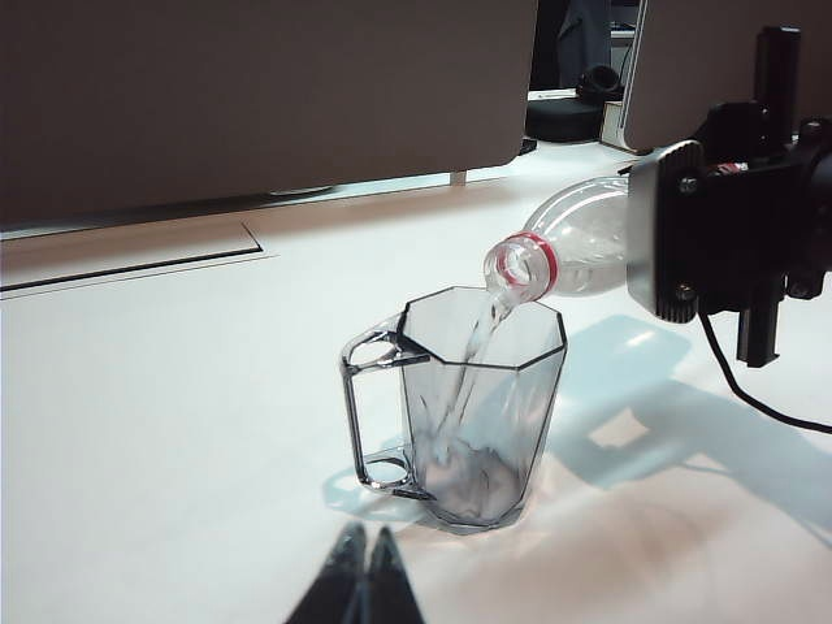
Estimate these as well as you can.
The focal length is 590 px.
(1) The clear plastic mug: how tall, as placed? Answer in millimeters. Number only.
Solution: 103
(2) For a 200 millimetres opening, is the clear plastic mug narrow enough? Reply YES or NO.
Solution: YES.
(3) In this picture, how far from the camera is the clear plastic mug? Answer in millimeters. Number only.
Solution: 264
